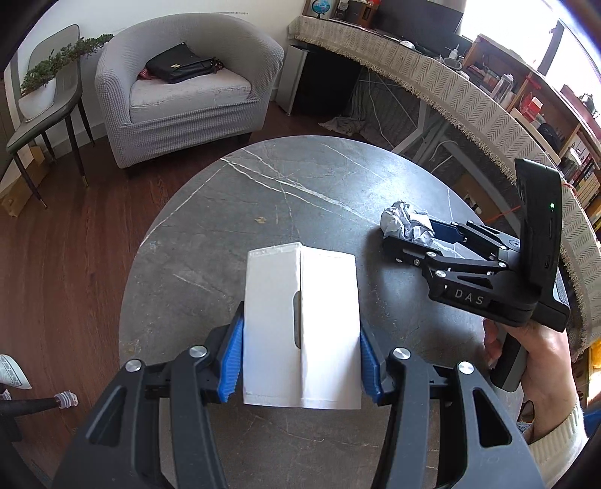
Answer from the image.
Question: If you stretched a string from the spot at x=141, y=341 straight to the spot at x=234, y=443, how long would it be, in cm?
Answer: 8.6

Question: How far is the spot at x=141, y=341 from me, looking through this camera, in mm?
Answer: 115

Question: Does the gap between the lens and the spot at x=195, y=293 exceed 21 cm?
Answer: No.

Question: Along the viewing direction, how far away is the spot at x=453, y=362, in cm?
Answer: 15.6

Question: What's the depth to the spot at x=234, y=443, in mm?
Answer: 98

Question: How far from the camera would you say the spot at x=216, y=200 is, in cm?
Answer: 18.7

